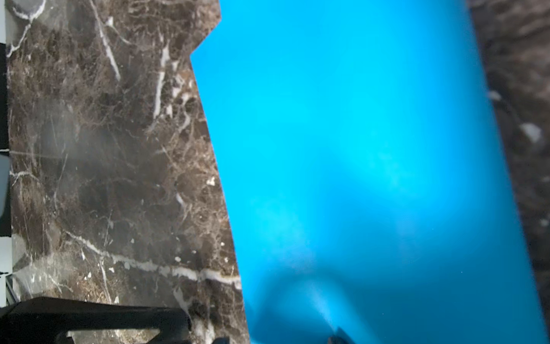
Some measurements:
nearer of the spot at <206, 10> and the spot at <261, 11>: The spot at <261, 11>
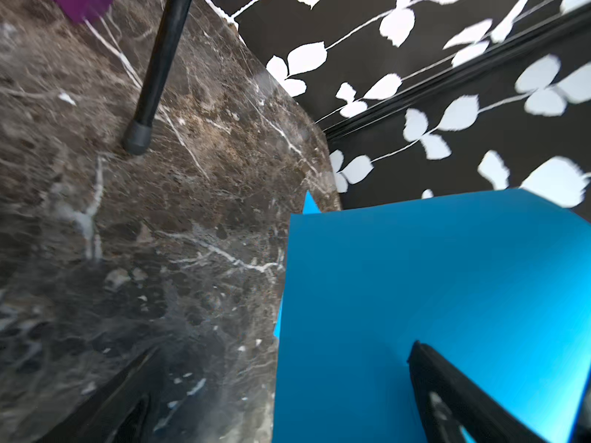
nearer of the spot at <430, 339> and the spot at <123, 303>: The spot at <430, 339>
